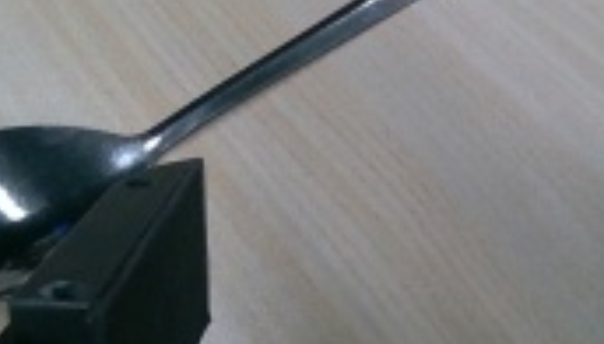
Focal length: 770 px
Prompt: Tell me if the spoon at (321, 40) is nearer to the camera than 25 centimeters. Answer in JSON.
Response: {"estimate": true}

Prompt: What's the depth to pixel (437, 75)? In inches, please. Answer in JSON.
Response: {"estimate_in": 6.1}

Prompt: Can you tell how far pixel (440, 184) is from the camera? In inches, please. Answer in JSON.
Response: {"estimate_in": 5.7}

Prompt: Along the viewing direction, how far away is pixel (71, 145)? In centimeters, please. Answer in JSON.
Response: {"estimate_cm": 14.8}

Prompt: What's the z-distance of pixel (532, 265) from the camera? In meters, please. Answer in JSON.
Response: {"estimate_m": 0.138}

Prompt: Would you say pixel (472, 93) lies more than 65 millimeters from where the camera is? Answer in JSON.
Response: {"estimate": true}

